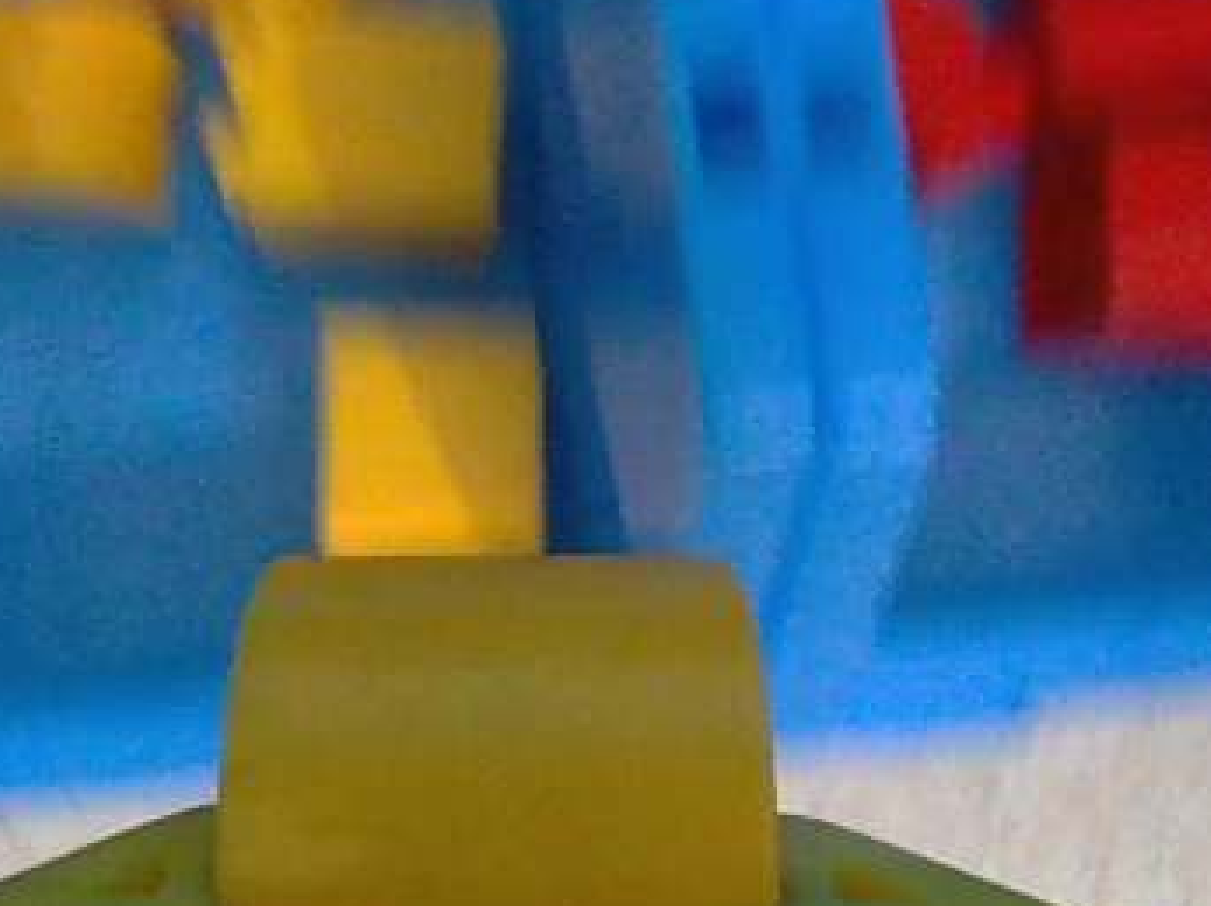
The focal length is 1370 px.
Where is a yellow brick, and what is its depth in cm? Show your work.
Location: (358, 148)
Endpoints: (215, 116), (502, 127)
Size in the image = sqrt((502 - 215)**2 + (127 - 116)**2) = 287 px
Actual size ~ 4.5 cm
Depth = focal length * actual size / size in the image = 1370 * 4.5 / 287 = 21.5 cm
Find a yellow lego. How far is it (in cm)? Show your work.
Location: (428, 393)
Endpoints: (320, 432), (540, 432)
Size in the image = 540 - 320 = 220 px
Actual size ~ 3.2 cm
Depth = focal length * actual size / size in the image = 1370 * 3.2 / 220 = 19.9 cm
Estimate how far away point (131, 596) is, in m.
0.225
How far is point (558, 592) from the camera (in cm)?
8.2
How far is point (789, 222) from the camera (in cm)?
12.4
